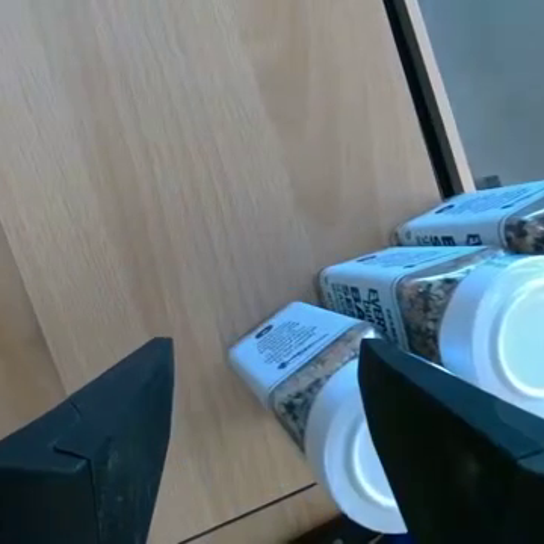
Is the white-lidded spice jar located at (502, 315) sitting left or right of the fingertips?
right
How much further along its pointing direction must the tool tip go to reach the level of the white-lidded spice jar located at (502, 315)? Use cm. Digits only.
1.9
